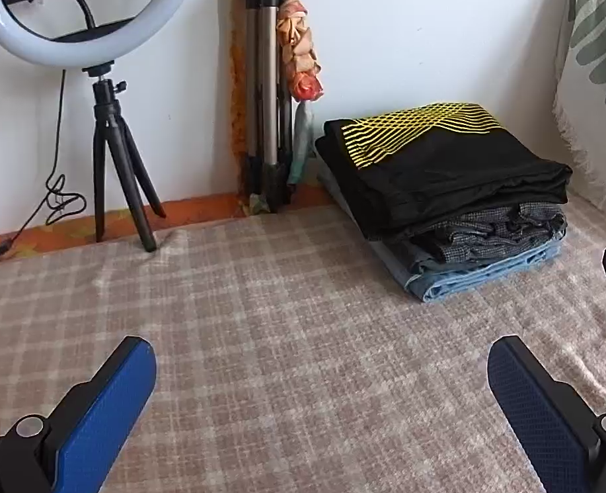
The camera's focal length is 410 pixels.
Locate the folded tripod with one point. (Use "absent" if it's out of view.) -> (264,94)
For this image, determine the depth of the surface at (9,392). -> Close to 29.3 centimeters.
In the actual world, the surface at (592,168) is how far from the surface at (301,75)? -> They're about 51.1 centimeters apart.
